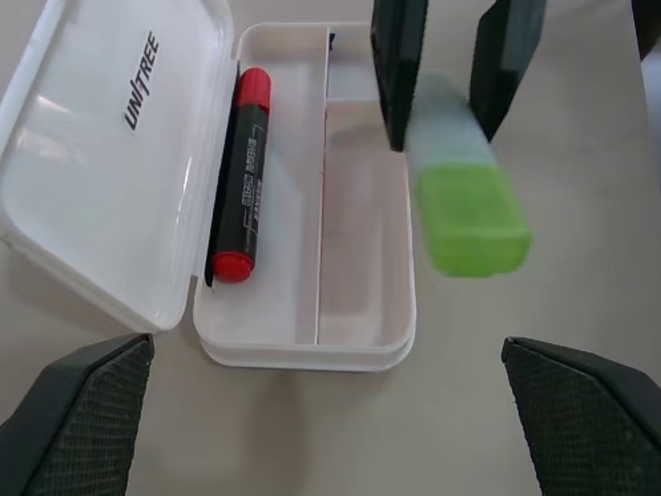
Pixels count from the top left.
Set the gripper width for the red marker: how wide is it (centimetres)? Format: JSON
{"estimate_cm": 1.5}
distance from camera to the red marker (centimetres)? Format: JSON
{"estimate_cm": 23.7}
